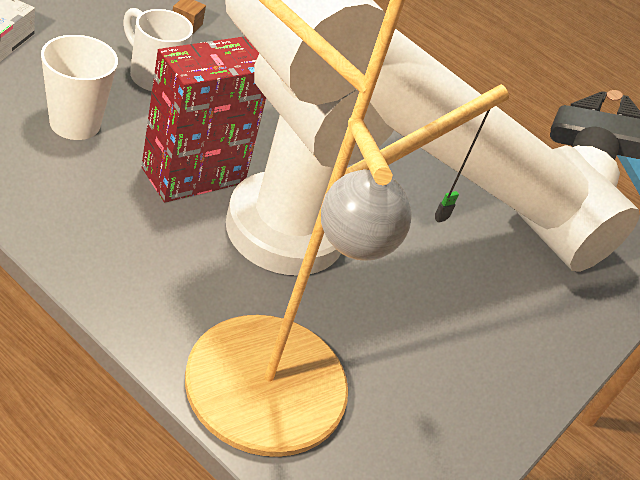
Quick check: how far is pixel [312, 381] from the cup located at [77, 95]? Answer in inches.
15.8 in
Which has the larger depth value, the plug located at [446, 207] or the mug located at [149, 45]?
the mug
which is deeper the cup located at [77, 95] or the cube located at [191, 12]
the cube
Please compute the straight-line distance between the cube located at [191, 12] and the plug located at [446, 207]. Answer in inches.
22.6 in
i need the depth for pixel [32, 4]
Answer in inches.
47.8 in
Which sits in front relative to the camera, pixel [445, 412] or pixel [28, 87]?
pixel [445, 412]
